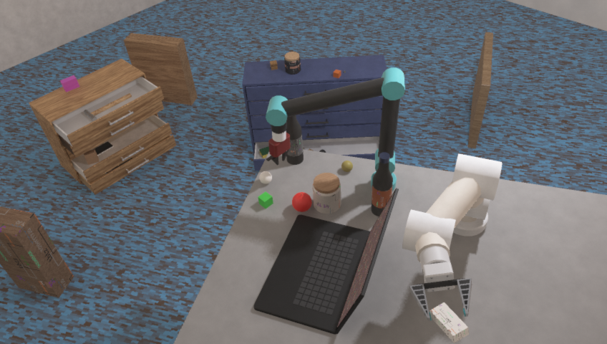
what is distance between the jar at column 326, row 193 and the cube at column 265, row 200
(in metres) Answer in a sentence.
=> From the jar at column 326, row 193 to the cube at column 265, row 200 it is 0.21 m.
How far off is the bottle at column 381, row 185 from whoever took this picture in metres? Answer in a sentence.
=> The estimated depth of the bottle at column 381, row 185 from the camera is 1.52 m.
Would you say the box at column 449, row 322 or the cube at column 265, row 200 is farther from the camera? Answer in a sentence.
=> Between the cube at column 265, row 200 and the box at column 449, row 322, the one that lies farther from the camera is the cube.
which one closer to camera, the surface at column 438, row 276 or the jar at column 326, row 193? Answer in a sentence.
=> In the depth comparison of the surface at column 438, row 276 and the jar at column 326, row 193, the closer one is the surface at column 438, row 276.
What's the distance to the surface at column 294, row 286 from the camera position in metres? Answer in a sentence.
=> The z-distance from the camera to the surface at column 294, row 286 is 1.43 m.
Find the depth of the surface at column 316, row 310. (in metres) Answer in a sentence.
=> The distance between the lens and the surface at column 316, row 310 is 1.37 m.
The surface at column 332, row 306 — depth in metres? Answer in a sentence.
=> By my estimate, the surface at column 332, row 306 is 1.38 m from the camera.
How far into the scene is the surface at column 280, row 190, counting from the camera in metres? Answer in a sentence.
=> The range from the camera to the surface at column 280, row 190 is 1.72 m.
